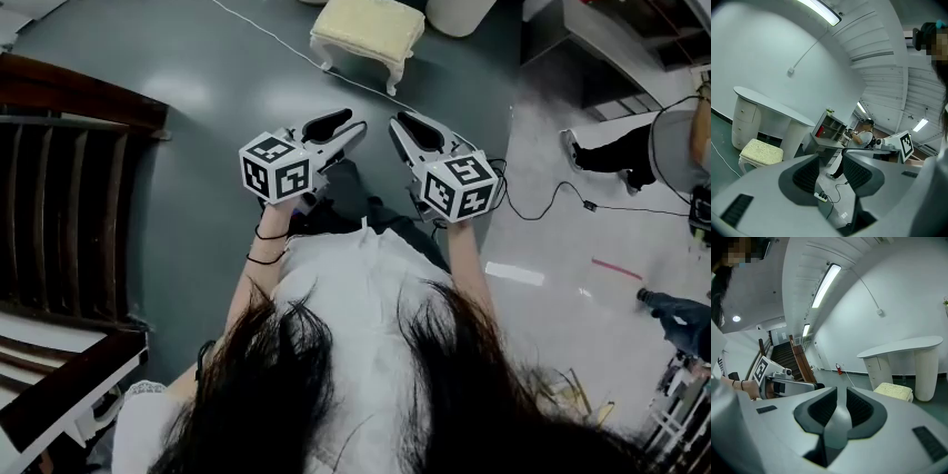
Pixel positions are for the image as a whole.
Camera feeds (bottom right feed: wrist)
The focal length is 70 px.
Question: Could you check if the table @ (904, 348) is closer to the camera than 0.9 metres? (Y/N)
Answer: Y

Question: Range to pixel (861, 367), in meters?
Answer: 1.68 metres

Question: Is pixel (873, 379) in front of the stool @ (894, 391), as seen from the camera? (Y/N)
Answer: N

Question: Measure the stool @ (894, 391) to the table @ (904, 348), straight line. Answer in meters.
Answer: 0.44 metres

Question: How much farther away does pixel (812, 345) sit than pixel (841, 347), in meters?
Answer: 2.16 metres

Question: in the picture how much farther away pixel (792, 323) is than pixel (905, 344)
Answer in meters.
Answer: 1.96 metres

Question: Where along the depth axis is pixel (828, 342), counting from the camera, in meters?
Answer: 2.57 metres

